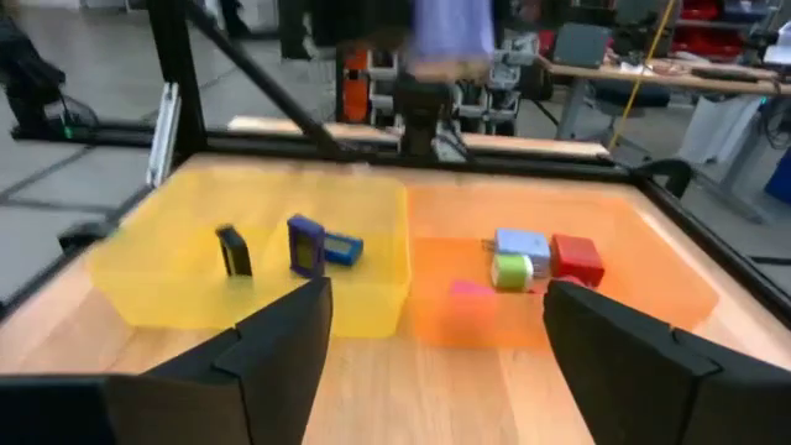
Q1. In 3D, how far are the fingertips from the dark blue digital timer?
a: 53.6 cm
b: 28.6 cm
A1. b

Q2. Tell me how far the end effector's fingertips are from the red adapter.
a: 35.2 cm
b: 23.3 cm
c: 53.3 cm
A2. a

